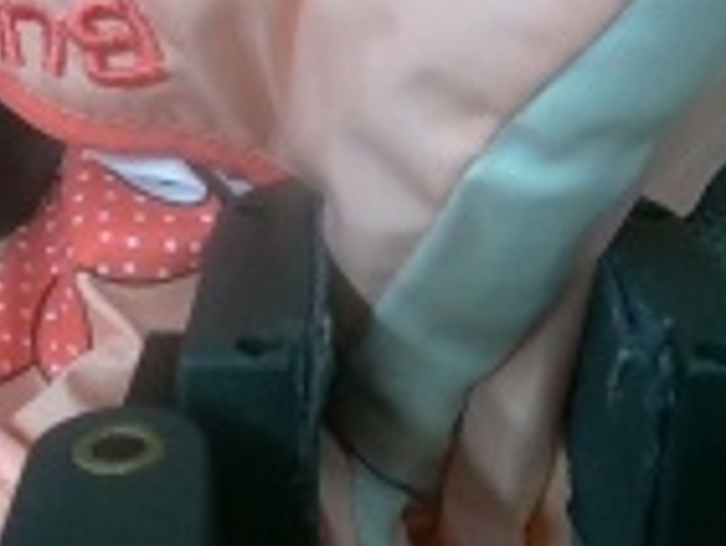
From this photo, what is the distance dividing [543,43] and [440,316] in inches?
0.83

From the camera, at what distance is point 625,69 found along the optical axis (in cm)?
7.1

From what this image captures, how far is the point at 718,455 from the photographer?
0.068 meters

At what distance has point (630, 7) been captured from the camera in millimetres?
69

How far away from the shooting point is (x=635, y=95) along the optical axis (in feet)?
0.235

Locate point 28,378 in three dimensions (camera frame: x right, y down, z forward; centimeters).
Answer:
(-2.8, 0.9, 9.4)

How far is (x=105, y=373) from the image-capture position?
93 mm

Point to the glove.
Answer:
[471,48]

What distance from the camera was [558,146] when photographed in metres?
0.072

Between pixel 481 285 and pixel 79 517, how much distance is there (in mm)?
35

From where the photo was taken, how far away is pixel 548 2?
70 millimetres

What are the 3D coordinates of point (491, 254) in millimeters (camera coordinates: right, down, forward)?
(9, -1, 76)

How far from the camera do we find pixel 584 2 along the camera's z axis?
0.069 metres
